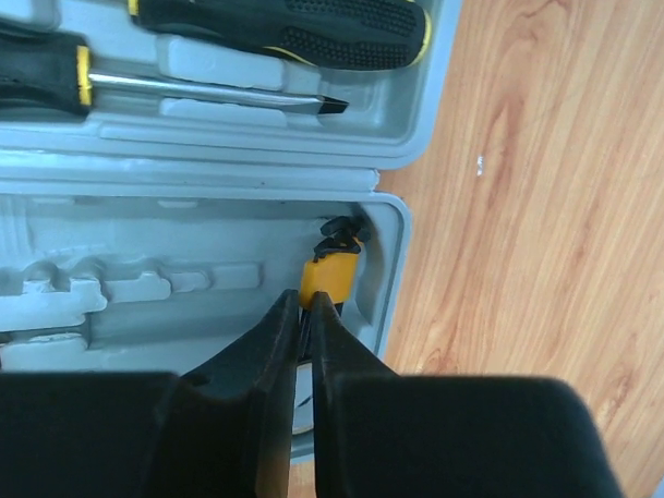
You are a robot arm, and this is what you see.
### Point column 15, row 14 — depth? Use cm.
About 9.6 cm from the camera.

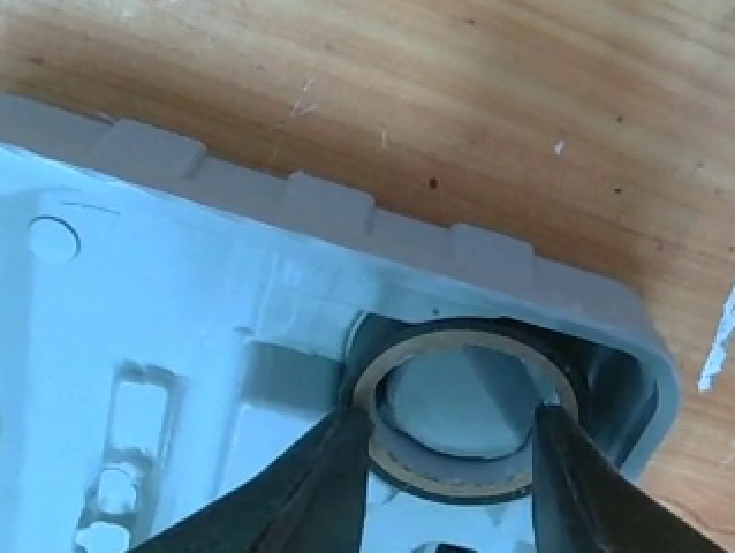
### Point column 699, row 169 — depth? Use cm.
About 13.5 cm from the camera.

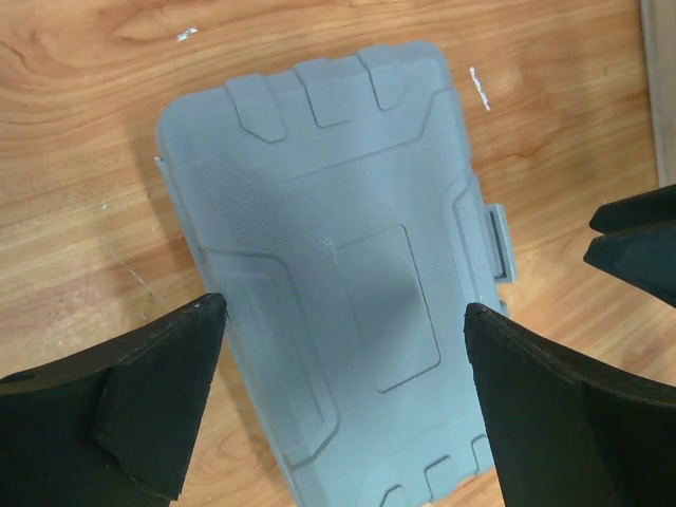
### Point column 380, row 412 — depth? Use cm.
About 16.8 cm from the camera.

